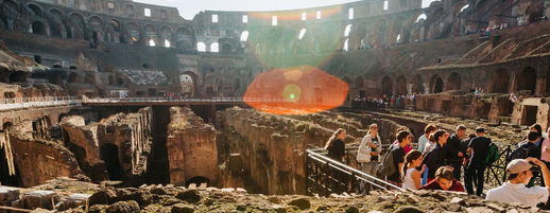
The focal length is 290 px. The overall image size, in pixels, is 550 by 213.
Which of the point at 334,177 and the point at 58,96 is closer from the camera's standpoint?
the point at 334,177

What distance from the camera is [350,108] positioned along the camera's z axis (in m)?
27.9

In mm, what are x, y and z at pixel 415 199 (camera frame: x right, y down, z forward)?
(1890, 1249, 3705)

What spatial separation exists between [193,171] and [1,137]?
8.39m

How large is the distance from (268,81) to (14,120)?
33.5 meters

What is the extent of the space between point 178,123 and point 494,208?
1263 cm

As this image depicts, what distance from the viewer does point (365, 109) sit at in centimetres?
2584

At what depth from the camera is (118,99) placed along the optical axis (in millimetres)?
31254

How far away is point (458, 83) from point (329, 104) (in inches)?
589

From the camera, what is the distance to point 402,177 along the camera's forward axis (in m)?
4.61

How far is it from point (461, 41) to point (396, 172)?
3223 centimetres

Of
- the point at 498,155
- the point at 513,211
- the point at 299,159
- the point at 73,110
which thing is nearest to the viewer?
the point at 513,211

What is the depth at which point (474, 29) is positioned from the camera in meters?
31.5

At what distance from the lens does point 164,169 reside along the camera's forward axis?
56.4 feet

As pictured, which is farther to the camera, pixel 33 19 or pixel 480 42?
pixel 33 19

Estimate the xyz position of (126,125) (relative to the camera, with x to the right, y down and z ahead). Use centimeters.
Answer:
(-642, 84, 1309)

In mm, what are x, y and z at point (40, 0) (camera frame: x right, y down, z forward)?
(-36629, -16730, 48245)

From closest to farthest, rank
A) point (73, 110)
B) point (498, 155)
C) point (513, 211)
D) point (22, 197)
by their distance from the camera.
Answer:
point (513, 211) < point (22, 197) < point (498, 155) < point (73, 110)

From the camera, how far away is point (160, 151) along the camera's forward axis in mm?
22407

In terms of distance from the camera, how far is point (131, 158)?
13.0 m

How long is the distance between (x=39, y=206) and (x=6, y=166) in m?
10.1

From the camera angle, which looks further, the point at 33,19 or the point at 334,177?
the point at 33,19

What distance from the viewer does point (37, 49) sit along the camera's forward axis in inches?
1557
